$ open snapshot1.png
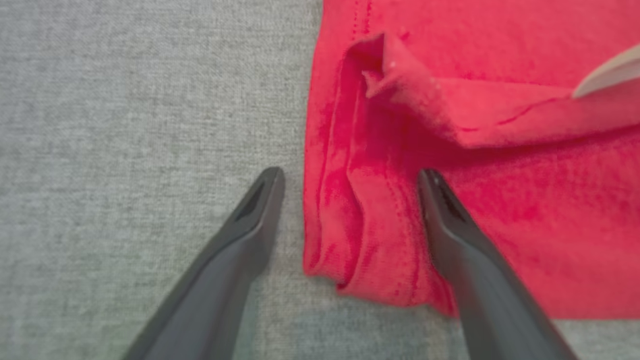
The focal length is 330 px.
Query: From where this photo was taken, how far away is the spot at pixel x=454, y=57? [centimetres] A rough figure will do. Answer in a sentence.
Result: I'd estimate 11 cm.
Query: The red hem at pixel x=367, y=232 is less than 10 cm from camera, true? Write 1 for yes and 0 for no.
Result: 1
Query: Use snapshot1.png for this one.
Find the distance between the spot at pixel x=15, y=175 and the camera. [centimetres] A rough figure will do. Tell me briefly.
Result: 9 cm from the camera.
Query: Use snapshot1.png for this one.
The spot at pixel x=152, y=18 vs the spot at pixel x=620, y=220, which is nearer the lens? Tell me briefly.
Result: The spot at pixel x=620, y=220.
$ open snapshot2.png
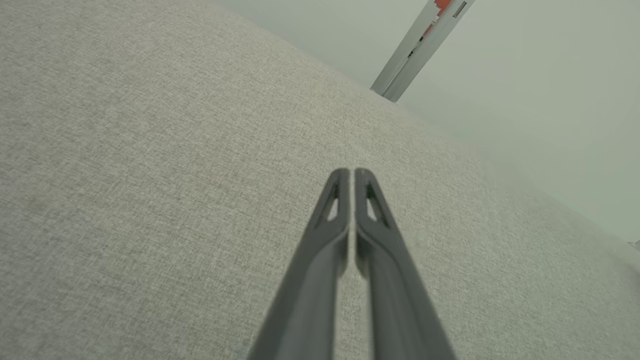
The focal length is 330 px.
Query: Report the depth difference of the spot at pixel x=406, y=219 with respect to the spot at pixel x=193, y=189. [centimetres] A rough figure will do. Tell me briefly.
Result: 7 cm.
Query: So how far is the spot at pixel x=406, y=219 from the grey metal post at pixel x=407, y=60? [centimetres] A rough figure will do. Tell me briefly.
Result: Best guess: 54 cm.
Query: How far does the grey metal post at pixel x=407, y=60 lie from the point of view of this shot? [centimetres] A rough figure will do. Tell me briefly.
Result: Close to 70 cm.
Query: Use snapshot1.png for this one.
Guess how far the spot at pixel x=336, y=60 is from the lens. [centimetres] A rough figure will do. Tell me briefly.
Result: Around 10 cm.
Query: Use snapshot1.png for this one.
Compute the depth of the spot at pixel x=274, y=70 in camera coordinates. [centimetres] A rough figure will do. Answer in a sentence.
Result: It's roughly 10 cm from the lens.
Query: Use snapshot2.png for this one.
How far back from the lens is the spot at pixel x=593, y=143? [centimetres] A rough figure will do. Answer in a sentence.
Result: That's 78 cm.
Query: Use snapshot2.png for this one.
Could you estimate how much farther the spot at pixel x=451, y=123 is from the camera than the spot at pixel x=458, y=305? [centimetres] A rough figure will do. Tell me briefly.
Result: 55 cm, approximately.
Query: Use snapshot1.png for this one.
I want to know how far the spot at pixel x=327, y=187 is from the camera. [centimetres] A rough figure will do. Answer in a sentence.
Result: The camera is 9 cm from the spot at pixel x=327, y=187.
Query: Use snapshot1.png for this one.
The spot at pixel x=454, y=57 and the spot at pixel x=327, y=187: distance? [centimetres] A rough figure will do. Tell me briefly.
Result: Around 6 cm, point to point.
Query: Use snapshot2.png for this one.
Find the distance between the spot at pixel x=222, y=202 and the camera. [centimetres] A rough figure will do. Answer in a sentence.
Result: Its depth is about 20 cm.
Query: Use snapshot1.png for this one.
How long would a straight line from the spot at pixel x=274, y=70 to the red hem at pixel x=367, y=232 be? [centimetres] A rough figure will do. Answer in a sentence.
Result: I'd say 6 cm.
